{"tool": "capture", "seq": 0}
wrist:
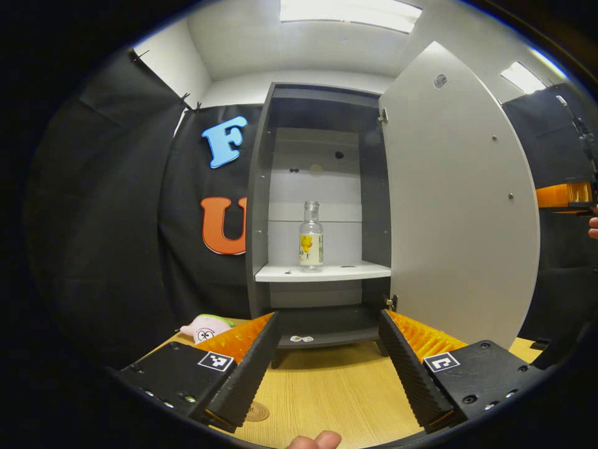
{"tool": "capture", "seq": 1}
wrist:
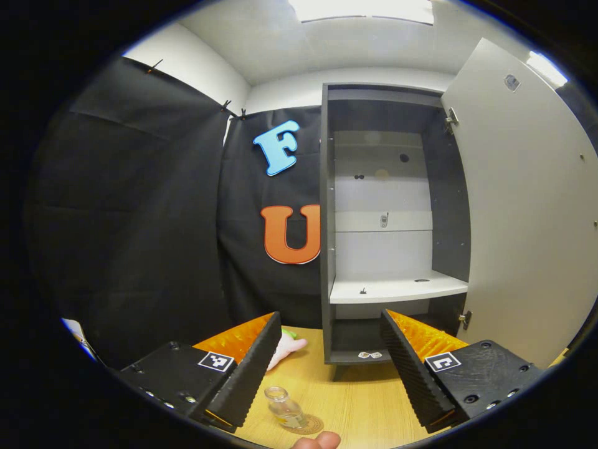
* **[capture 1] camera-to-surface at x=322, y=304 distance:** 375 millimetres
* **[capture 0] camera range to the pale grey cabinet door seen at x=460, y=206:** 240 millimetres
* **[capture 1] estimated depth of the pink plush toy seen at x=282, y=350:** 500 millimetres
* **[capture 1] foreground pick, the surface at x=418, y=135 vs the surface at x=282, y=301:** The surface at x=418, y=135
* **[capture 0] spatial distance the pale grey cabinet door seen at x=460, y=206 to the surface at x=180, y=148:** 1207 millimetres
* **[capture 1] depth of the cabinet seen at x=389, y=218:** 599 millimetres
